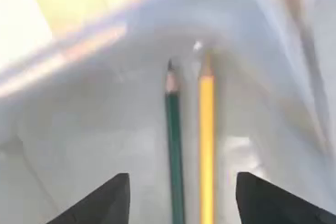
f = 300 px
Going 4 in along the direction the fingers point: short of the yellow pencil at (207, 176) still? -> No.
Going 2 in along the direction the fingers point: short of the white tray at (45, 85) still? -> Yes.
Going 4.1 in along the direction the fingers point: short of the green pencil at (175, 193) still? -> No.
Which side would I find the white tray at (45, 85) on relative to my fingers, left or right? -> Left.
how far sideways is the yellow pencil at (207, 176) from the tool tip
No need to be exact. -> 2 cm right.
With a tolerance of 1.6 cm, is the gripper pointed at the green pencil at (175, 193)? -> No.
